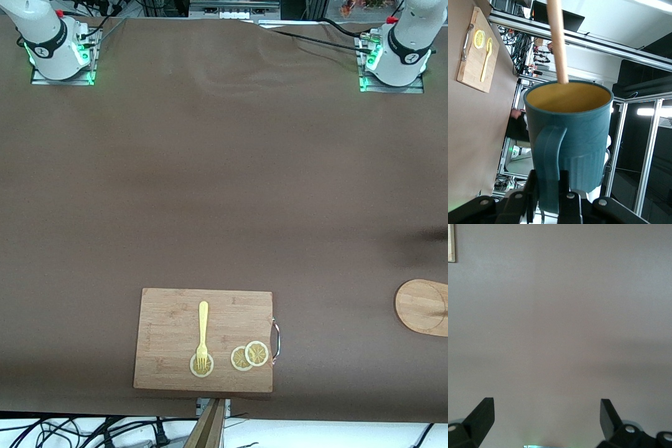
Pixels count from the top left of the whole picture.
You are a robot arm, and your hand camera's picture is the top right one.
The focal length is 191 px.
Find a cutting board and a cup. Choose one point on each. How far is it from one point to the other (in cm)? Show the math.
Cutting board: at (471, 67), depth ≈ 62.1 cm
Cup: at (571, 130), depth ≈ 13.8 cm
Difference in the image plane ≈ 33.6 cm
Depth difference = 62.1 - 13.8 = 48.3 cm
Distance = sqrt(difference in the image plane^2 + depth difference^2) = sqrt(33.6^2 + 48.3^2) = 58.8 cm
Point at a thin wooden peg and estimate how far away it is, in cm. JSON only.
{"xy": [556, 38], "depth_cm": 14.1}
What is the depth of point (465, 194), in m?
0.946
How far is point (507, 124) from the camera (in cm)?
192.0
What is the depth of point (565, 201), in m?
0.111
